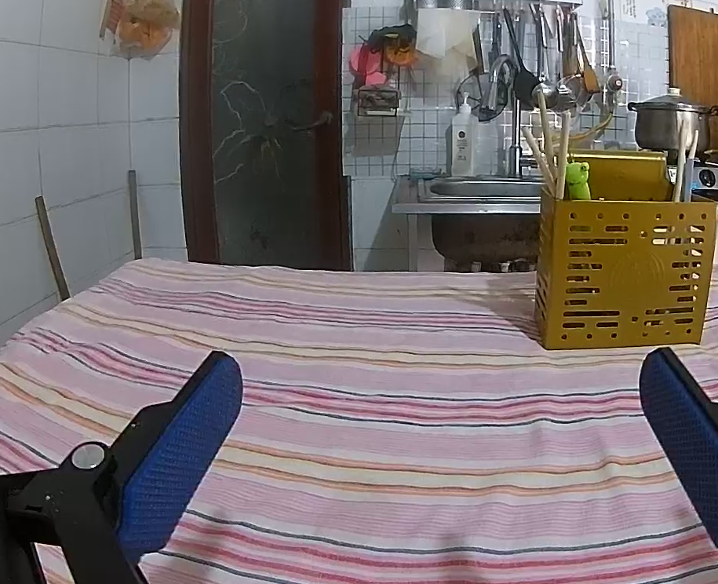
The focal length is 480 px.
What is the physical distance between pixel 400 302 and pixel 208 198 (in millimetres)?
1456

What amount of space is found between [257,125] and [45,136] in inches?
30.51

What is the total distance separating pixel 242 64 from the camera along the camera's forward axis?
5.218 feet

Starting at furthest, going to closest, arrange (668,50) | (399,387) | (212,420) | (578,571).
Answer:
(668,50) > (399,387) > (578,571) > (212,420)

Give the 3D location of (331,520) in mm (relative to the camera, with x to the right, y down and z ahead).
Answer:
(-17, 114, 223)

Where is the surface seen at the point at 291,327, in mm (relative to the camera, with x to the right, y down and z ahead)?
(-62, 33, 441)

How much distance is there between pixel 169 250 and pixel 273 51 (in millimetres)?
861

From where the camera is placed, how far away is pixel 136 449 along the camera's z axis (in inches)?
3.01

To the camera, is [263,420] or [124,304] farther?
[124,304]

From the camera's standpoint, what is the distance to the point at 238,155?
170.4 centimetres

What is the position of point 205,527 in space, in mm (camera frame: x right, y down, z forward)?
(-80, 118, 214)

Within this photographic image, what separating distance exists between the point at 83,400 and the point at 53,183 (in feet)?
4.298

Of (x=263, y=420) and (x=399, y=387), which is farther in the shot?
(x=399, y=387)

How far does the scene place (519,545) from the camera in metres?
0.196

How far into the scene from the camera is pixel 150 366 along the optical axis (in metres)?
0.362

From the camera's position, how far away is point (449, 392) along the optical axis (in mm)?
332

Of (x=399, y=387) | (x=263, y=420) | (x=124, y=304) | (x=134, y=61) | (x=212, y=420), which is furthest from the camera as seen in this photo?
(x=134, y=61)

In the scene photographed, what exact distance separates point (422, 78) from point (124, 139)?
115.9 cm

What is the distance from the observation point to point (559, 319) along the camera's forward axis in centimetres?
38.1

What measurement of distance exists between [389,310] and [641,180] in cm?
27.6

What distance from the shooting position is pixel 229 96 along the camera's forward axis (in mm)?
1633

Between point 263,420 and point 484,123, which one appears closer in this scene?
point 263,420

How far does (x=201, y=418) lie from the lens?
0.316ft
